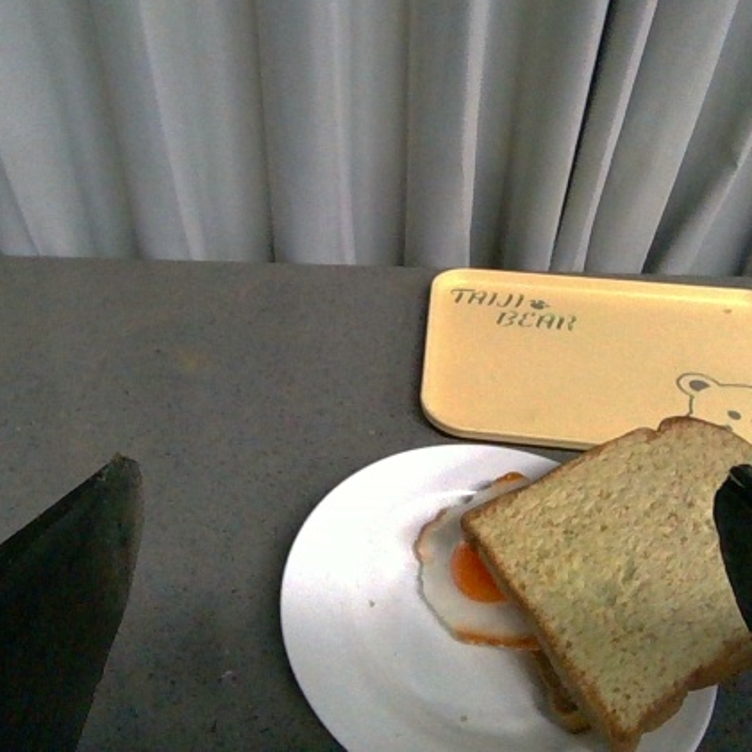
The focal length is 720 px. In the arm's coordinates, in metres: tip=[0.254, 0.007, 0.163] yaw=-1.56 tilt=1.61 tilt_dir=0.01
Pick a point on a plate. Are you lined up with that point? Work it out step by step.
Plate: pixel (383, 672)
Where the gripper would land, going straight down: below the image
Error right in the image ≈ 0.008 m
Error up in the image ≈ 0.138 m
Image right, in the arm's axes = (cos(yaw), sin(yaw)) = (cos(-1.56), sin(-1.56)) = (0.011, -1.000)
Image up, in the arm's axes = (-sin(yaw), cos(yaw)) = (1.000, 0.011)
Move = error right · image right + error up · image up = 0.008 · (0.011, -1.000) + 0.138 · (1.000, 0.011) = (0.138, -0.006) m
New position = tip + move = (0.254, 0.007) + (0.138, -0.006) = (0.392, 0.001) m
Length of the move = √(0.138² + (-0.006)²) = 0.138 m
Lined up (within 0.02 m)? 0.138 ≥ 0.02, so no
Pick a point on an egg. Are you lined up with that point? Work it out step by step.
Egg: pixel (461, 592)
Where the gripper would land, going straight down: below the image
Error right in the image ≈ 0.047 m
Error up in the image ≈ 0.171 m
Image right, in the arm's axes = (cos(yaw), sin(yaw)) = (cos(-1.56), sin(-1.56)) = (0.011, -1.000)
Image up, in the arm's axes = (-sin(yaw), cos(yaw)) = (1.000, 0.011)
Move = error right · image right + error up · image up = 0.047 · (0.011, -1.000) + 0.171 · (1.000, 0.011) = (0.172, -0.045) m
New position = tip + move = (0.254, 0.007) + (0.172, -0.045) = (0.426, -0.038) m
Length of the move = √(0.172² + (-0.045)²) = 0.178 m
Lined up (within 0.02 m)? 0.178 ≥ 0.02, so no
